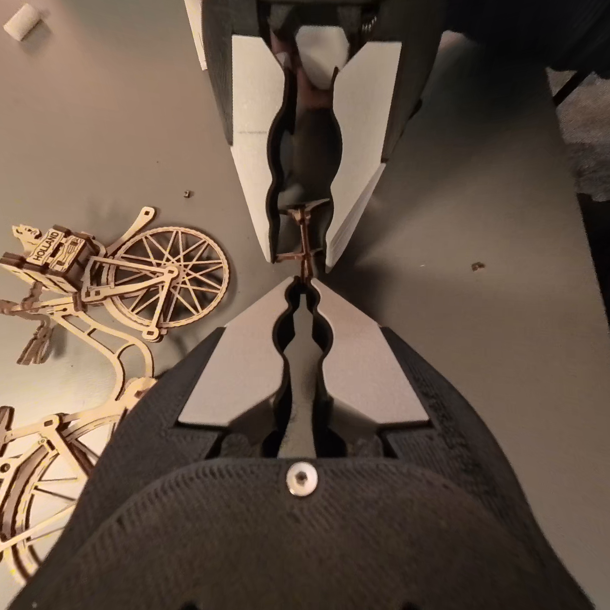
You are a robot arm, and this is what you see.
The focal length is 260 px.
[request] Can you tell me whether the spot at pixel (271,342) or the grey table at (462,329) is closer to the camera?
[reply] The spot at pixel (271,342).
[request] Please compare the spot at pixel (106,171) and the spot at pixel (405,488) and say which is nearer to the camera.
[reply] The spot at pixel (405,488).
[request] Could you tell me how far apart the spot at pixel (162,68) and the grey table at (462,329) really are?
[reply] ~28.9 cm.
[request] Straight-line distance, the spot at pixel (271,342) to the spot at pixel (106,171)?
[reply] ~19.3 cm.
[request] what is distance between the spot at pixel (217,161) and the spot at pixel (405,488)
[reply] ~20.7 cm.
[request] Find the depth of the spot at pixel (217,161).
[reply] ~18.2 cm.
